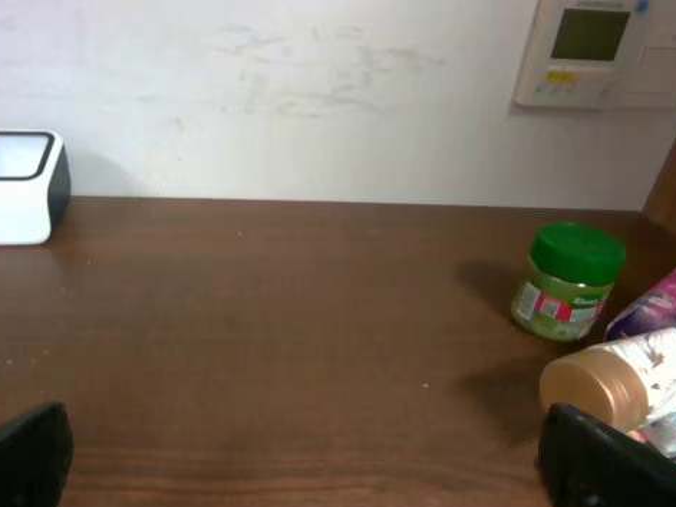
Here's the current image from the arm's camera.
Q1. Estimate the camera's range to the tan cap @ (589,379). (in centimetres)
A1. 24.4 cm

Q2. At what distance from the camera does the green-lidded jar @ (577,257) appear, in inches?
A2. 13.8 in

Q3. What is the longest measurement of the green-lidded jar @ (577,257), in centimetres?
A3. 9.8 cm

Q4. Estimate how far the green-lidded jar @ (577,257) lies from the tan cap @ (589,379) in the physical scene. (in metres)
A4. 0.137 m

